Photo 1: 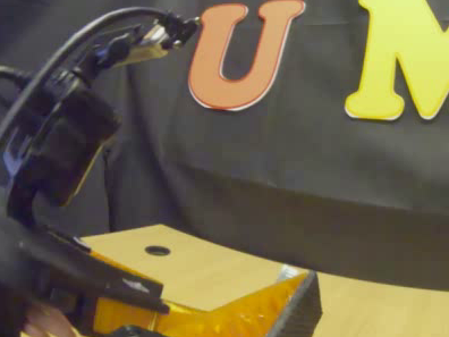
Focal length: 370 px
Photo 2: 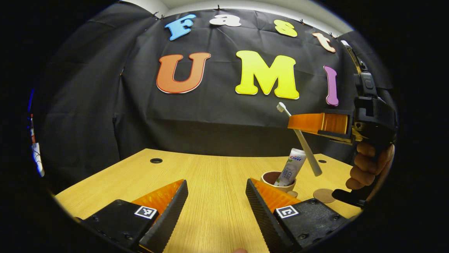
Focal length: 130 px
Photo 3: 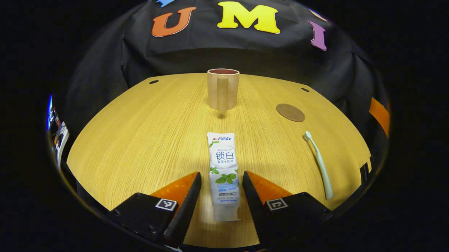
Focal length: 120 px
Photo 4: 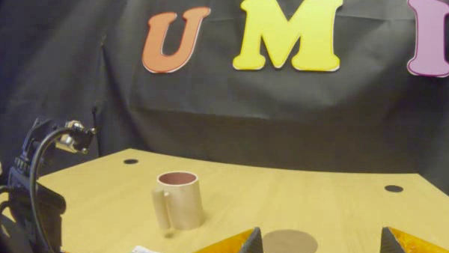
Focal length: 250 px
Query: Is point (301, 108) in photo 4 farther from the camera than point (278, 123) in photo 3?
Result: yes
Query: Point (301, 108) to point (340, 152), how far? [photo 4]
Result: 0.205 meters
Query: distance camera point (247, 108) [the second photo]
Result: 0.572 meters
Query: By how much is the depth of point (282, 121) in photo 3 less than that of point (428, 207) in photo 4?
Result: 0.097 meters
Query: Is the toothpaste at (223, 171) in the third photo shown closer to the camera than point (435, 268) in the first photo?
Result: yes
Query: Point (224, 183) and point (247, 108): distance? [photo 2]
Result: 0.390 meters
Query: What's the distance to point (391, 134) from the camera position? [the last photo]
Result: 0.583 meters
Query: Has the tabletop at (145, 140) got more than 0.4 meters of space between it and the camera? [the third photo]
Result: no
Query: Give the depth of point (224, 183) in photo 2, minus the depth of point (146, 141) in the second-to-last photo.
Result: 0.132 meters
